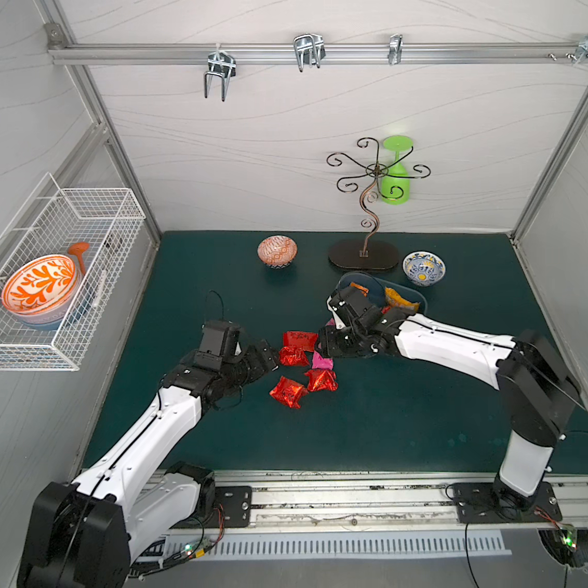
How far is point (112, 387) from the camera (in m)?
0.916
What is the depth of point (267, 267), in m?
1.119
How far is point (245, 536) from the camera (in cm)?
72.5
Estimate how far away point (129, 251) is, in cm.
75.8
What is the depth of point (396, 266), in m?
1.146
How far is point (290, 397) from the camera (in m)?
0.870
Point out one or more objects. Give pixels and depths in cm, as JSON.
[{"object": "orange white floral bowl", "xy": [40, 291], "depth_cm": 65.3}, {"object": "orange and blue patterned bowl", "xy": [277, 251], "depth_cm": 117.7}, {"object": "blue yellow patterned small bowl", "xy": [427, 268], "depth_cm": 113.5}, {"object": "copper mug tree stand", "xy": [363, 254], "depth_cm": 117.1}, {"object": "white vent strip", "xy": [218, 545], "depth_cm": 71.5}, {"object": "orange spoon in basket", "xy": [80, 248], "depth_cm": 76.0}]
